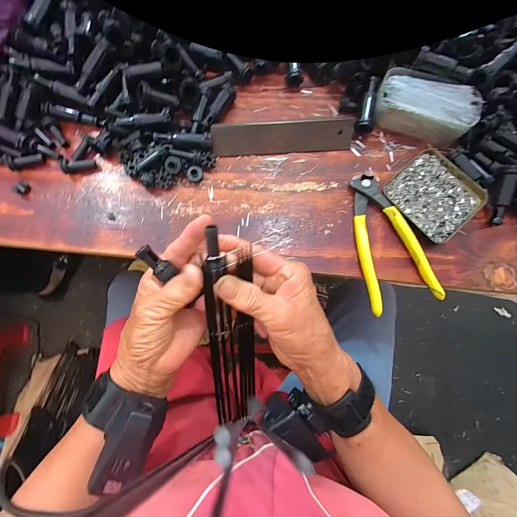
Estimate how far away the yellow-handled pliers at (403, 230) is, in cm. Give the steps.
Edges: (350, 182), (382, 308)
Physical size across the line of sight ≈ 15.1 cm
Apparent size = √((382 − 350)² + (308 − 182)²) = 130 px
Focal length ≈ 260 px
Distance from the camera = focal length × physical size ÷ apparent size = 260 × 15.1 ÷ 130 = 30.2 cm
